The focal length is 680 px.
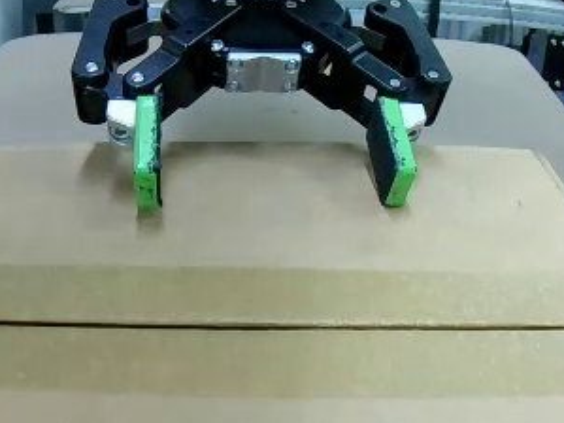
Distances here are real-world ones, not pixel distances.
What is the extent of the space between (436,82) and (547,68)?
1.464m

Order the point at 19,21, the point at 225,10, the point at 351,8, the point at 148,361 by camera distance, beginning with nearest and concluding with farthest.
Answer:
the point at 148,361, the point at 225,10, the point at 351,8, the point at 19,21

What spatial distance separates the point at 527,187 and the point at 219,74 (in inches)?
5.39

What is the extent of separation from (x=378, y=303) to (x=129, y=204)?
4.00 inches

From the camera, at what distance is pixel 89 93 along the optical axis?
0.251 metres

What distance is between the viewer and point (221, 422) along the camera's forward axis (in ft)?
0.543

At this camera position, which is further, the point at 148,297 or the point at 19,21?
the point at 19,21

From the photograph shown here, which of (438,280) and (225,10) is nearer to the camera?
(438,280)

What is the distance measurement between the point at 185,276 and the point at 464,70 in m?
0.534

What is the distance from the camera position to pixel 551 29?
4.917 ft

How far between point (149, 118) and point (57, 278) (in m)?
0.068

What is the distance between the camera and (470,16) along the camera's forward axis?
148.1 centimetres

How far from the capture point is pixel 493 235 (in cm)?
24.2

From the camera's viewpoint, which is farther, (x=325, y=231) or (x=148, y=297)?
(x=325, y=231)

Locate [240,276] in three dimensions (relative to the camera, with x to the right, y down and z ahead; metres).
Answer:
(-0.013, 0.021, 0.216)

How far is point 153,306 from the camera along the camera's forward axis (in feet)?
0.667

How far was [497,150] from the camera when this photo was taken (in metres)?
0.297

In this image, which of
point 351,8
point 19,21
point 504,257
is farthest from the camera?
point 19,21

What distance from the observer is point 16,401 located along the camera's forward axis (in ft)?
0.552

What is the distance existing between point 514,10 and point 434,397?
1479 millimetres

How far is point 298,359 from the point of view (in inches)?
7.33

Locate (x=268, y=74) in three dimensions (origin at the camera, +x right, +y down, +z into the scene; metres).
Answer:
(-0.005, -0.058, 0.287)

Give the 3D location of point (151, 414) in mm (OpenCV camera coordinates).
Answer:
(-33, 52, 167)
